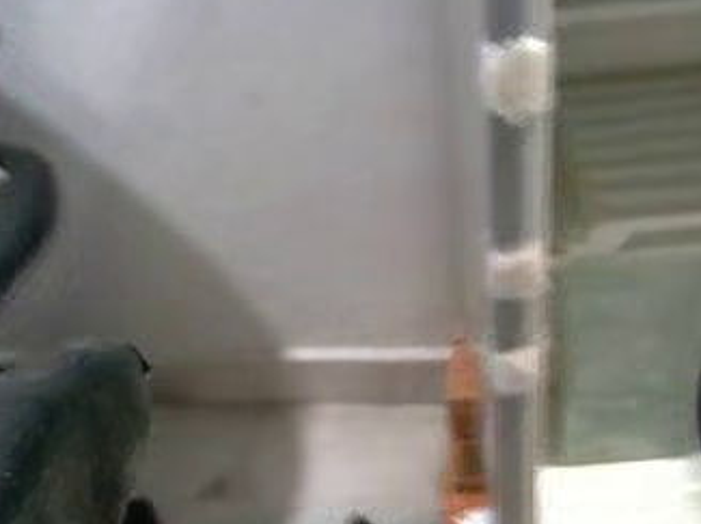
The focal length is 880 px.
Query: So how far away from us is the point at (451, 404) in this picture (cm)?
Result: Its depth is about 91.3 centimeters.
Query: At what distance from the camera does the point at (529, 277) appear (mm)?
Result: Roughly 526 millimeters from the viewpoint.
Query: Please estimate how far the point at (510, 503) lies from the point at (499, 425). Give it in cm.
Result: Looks like 9.0 centimeters.
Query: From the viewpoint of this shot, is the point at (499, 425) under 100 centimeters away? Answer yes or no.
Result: yes
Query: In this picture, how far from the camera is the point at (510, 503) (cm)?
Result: I'd say 65.2 centimeters.
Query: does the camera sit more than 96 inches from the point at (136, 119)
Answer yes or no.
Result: no
